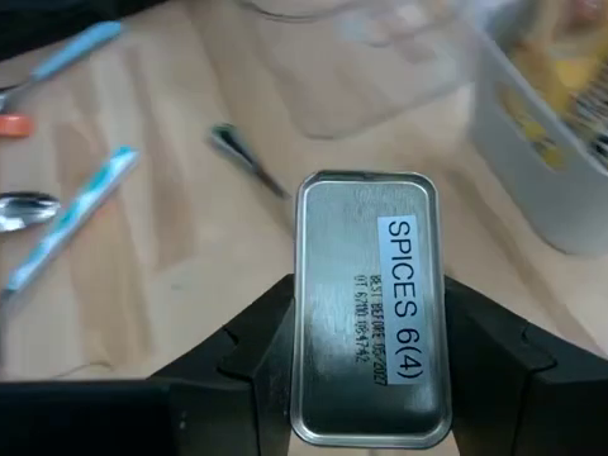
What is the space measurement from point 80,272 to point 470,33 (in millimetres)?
345

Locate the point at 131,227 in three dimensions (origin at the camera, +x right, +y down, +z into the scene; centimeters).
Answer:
(-11.7, -0.1, 28.7)

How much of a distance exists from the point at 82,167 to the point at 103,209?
0.047 meters

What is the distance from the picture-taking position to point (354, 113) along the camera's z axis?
0.306 m

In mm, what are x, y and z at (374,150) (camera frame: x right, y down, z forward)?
(50, -55, 288)

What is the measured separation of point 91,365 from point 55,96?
0.243 m

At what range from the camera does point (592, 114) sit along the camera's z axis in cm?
18.3

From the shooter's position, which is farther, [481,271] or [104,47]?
[104,47]

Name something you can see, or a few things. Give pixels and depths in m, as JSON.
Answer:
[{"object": "spice tin", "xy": [370, 312], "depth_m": 0.086}]

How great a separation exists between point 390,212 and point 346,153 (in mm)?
204

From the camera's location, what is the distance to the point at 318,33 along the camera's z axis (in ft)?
1.168

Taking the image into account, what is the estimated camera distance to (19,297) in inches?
10.79

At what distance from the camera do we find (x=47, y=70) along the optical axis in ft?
1.236

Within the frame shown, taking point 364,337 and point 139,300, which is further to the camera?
point 139,300

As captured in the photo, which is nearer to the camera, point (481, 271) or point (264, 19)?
point (481, 271)

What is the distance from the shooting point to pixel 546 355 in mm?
61

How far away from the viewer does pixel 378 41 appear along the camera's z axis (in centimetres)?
34.1

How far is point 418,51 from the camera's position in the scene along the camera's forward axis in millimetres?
328
